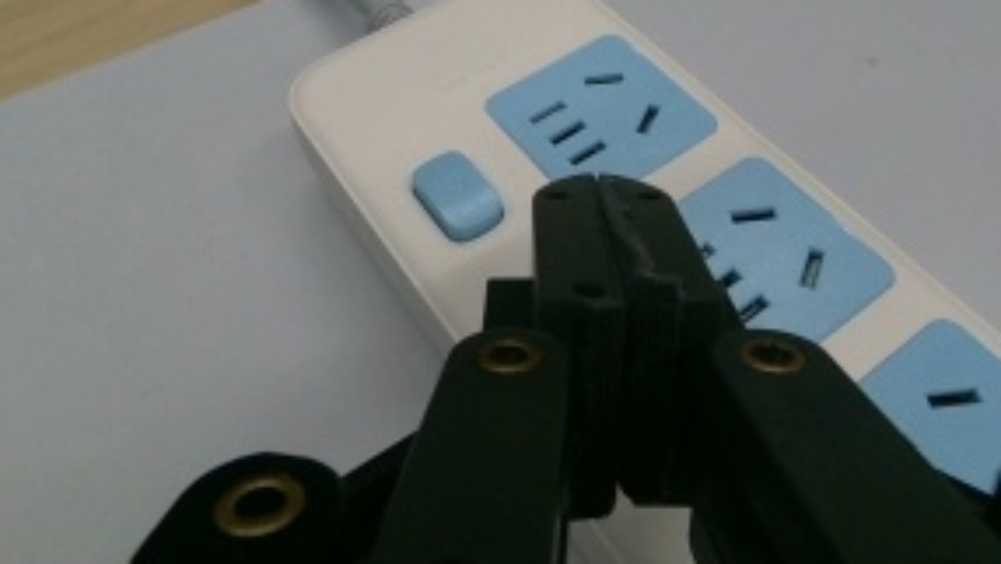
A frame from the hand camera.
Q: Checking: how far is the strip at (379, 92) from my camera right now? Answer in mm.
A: Around 154 mm.
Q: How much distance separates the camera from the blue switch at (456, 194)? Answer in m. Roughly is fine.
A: 0.14 m, roughly.
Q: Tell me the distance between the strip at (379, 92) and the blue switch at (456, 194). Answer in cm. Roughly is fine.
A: That's roughly 3 cm.
